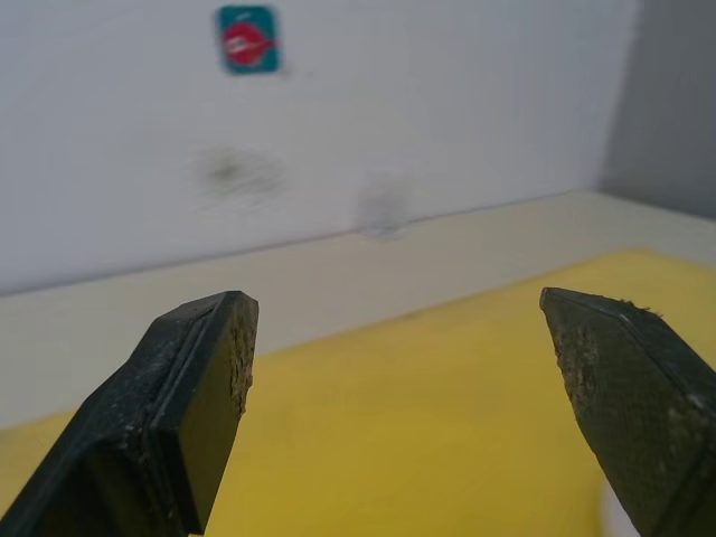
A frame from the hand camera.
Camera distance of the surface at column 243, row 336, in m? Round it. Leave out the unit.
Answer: 0.09
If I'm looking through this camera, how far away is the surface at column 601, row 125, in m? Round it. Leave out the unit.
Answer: 0.87
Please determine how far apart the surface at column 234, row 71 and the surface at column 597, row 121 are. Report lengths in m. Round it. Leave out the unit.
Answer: 0.72
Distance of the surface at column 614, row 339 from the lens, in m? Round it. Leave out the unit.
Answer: 0.07
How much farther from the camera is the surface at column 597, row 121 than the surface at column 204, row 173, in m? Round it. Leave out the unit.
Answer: 0.31
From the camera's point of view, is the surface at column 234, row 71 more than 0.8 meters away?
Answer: no
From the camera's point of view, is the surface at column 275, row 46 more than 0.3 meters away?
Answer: yes
